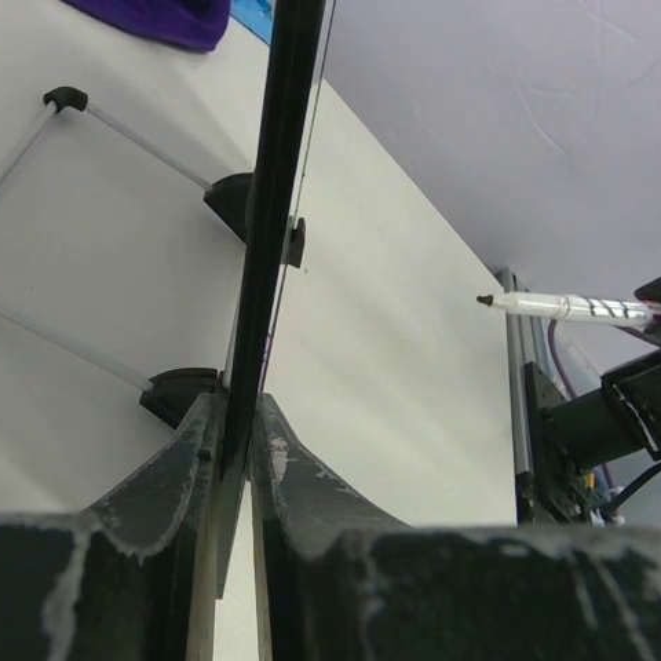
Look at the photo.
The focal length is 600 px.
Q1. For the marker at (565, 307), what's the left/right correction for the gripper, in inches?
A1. right: 4.6 in

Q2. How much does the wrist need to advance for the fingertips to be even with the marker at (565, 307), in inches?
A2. 2.4 in

